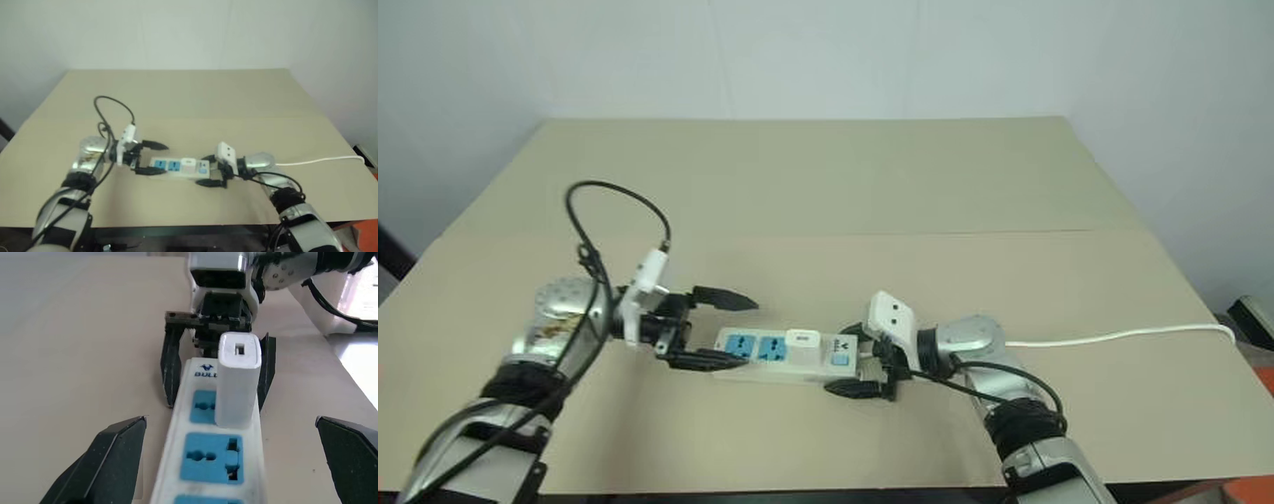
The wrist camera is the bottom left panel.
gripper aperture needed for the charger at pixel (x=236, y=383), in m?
About 0.02 metres across.
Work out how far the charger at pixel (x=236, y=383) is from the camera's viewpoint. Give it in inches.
Its depth is about 5 inches.
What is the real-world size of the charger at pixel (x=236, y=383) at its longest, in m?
I'd say 0.06 metres.
